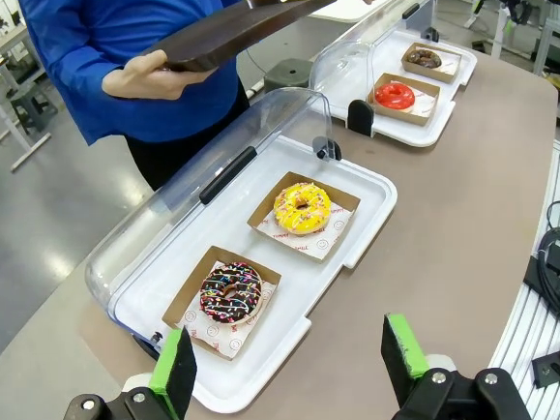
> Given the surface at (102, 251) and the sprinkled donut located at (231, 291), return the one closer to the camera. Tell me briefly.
Looks like the surface at (102, 251).
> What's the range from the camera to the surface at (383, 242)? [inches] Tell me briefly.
About 21 inches from the camera.
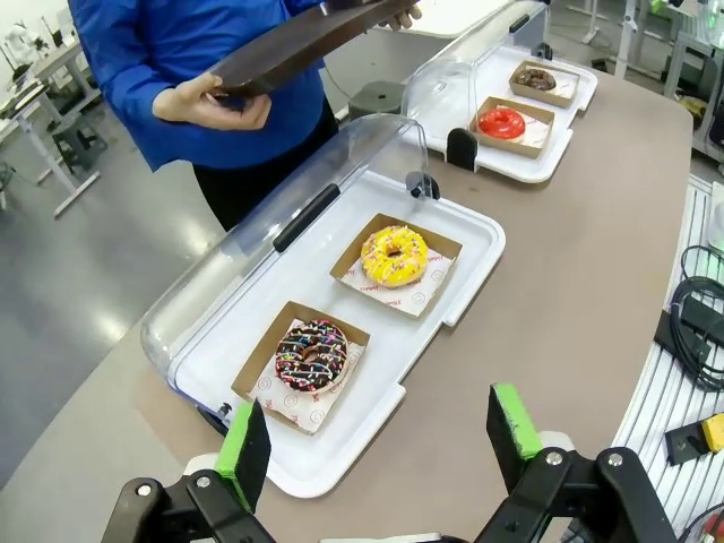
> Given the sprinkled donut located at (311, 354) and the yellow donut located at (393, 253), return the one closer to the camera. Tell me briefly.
Looks like the sprinkled donut.
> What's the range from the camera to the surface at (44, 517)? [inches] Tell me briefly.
About 45 inches from the camera.
